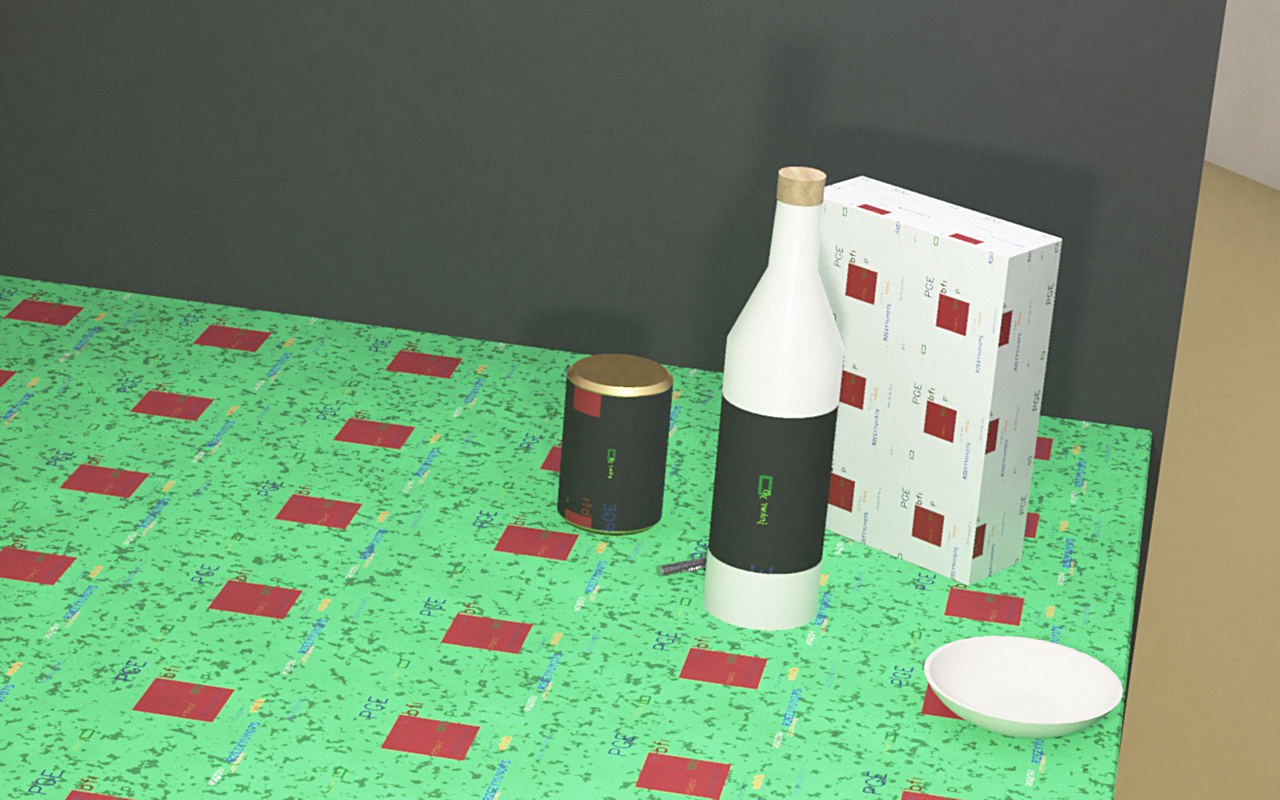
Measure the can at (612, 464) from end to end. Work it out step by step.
Actual size ≈ 12.7 cm
Opposite edges: (607, 535), (622, 354)
Size in the image = sqrt((622 - 607)^2 + (535 - 354)^2) = 182 px
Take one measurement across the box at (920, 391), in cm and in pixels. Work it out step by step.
Actual size ≈ 24.8 cm
Opposite edges: (899, 558), (944, 202)
Size in the image = sqrt((944 - 899)^2 + (558 - 202)^2) = 359 px
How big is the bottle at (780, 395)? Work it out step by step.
Actual size ≈ 30.7 cm
Opposite edges: (757, 629), (803, 167)
Size in the image = sqrt((803 - 757)^2 + (629 - 167)^2) = 464 px
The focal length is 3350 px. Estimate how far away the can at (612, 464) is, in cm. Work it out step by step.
Depth = focal length * actual size / size in the image = 3350 * 12.7 / 182 = 233.8 cm
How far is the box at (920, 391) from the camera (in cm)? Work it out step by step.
Depth = focal length * actual size / size in the image = 3350 * 24.8 / 359 = 231.4 cm
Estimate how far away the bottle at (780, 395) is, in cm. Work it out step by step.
Depth = focal length * actual size / size in the image = 3350 * 30.7 / 464 = 221.6 cm
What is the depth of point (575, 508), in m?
2.320
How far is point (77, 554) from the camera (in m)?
2.225
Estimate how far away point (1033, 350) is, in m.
2.263
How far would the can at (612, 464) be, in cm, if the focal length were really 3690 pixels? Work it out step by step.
Depth = focal length * actual size / size in the image = 3690 * 12.7 / 182 = 257.5 cm
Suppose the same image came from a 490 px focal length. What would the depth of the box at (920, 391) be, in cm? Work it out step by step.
Depth = focal length * actual size / size in the image = 490 * 24.8 / 359 = 33.8 cm
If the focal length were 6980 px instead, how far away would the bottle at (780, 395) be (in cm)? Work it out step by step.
Depth = focal length * actual size / size in the image = 6980 * 30.7 / 464 = 461.8 cm
